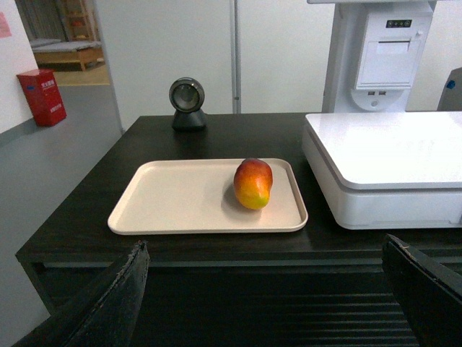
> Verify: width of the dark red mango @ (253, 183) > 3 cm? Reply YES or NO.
YES
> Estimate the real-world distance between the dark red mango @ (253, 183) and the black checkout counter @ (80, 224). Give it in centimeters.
27.5 cm
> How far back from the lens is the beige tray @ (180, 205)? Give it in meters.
0.482 m
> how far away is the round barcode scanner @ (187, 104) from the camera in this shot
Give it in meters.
0.758 m
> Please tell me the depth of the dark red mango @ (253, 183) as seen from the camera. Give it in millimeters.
441 mm
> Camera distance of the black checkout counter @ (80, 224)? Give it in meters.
0.448 m
